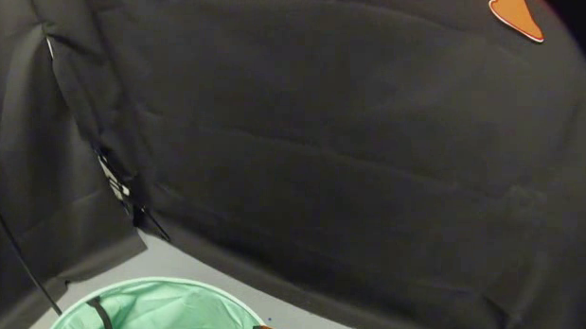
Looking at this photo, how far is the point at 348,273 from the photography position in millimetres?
877

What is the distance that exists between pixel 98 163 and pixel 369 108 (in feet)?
2.928

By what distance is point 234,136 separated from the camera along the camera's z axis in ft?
2.506

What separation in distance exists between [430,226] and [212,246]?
737 millimetres

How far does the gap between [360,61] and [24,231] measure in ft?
3.763

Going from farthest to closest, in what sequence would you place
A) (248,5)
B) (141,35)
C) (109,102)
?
1. (109,102)
2. (141,35)
3. (248,5)

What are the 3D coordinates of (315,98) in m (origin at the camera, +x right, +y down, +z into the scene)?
(0.057, -0.159, 0.652)

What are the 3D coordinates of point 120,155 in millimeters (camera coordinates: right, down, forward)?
(-592, -50, 940)

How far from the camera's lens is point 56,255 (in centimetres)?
83.0

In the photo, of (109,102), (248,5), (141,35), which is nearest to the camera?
(248,5)

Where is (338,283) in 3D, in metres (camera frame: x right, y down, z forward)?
(0.170, 0.410, 0.910)

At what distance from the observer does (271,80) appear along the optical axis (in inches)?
25.88

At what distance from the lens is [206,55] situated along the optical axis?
2.170 ft

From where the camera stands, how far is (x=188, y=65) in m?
0.689

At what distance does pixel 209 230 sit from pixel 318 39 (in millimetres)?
764

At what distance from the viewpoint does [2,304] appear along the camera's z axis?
600 mm

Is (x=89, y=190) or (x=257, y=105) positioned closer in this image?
(x=257, y=105)

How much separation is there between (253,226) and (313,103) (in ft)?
1.547

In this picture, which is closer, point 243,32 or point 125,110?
point 243,32

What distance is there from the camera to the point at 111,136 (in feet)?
2.981

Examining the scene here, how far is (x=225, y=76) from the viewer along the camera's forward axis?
68.0 cm

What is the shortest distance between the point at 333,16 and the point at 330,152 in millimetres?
340

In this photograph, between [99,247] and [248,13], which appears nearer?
[248,13]
